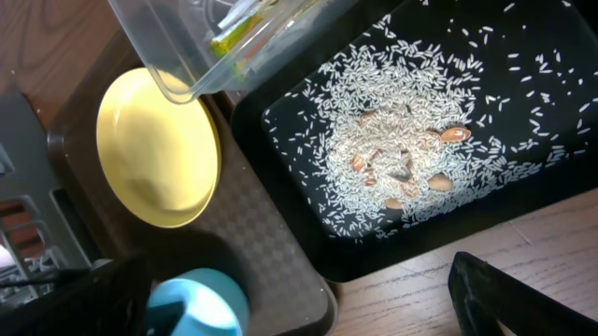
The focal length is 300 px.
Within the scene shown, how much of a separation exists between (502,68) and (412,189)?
0.371 feet

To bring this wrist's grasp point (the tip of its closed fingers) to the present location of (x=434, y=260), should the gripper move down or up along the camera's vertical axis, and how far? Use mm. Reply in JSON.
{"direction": "down", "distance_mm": 50}

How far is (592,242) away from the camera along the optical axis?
0.224 metres

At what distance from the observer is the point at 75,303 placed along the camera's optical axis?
0.067m

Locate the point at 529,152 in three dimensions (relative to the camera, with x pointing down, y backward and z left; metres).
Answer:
(-0.010, -0.225, -0.174)

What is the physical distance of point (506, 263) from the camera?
249mm

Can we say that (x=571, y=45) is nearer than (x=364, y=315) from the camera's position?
Yes

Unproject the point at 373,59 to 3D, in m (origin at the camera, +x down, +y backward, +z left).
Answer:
(-0.090, -0.253, -0.065)

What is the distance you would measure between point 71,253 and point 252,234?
27.2 cm

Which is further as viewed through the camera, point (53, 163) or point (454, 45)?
point (53, 163)

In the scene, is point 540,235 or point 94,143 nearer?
point 540,235

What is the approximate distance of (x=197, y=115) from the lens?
0.330 m

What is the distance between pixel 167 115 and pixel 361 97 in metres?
0.222

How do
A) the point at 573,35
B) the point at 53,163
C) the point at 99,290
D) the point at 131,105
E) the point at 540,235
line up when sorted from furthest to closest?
the point at 53,163 > the point at 131,105 > the point at 540,235 > the point at 573,35 > the point at 99,290

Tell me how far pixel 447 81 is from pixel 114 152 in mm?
385

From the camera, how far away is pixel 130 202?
1.266 feet

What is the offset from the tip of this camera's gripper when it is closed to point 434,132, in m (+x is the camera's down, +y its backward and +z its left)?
(-0.063, -0.151, -0.113)

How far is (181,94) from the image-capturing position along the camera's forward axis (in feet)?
0.687

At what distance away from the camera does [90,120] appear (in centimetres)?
40.7

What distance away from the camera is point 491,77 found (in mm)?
224

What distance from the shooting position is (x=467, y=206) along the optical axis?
0.248 m

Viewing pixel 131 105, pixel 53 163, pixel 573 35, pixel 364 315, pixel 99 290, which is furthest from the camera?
pixel 53 163

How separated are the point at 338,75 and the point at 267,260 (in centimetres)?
21.1

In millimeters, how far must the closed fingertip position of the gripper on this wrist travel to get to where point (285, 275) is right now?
254

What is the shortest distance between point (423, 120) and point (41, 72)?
516 mm

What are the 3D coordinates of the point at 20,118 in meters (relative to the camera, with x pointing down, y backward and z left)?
(-0.071, -0.441, 0.406)

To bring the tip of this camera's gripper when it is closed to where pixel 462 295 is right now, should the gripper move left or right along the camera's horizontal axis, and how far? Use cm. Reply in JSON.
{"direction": "right", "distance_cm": 4.9}
